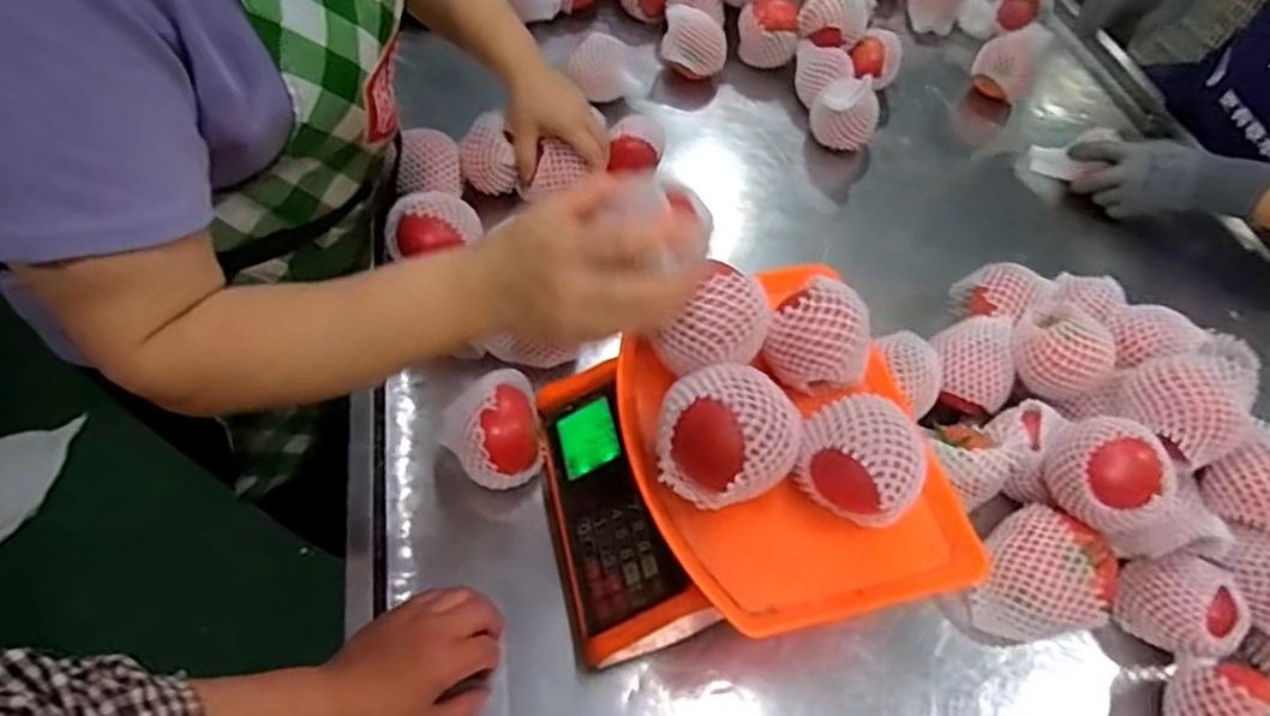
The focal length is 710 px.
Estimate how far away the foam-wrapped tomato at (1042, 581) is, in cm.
58.1
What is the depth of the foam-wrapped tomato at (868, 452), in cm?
49.0
